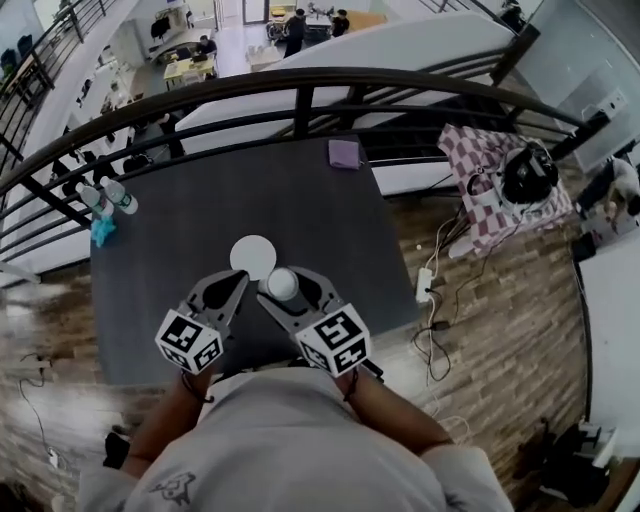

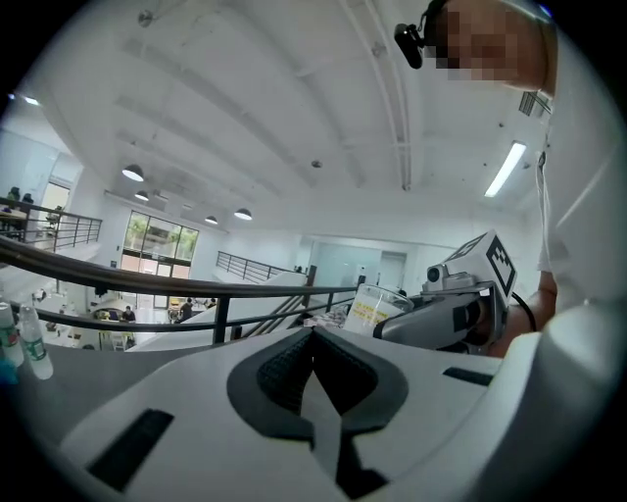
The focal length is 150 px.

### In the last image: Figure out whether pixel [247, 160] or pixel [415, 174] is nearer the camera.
pixel [415, 174]

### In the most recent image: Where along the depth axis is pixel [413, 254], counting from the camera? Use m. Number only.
4.23

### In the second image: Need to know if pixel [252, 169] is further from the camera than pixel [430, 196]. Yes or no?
yes

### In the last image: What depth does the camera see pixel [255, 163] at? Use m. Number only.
3.66

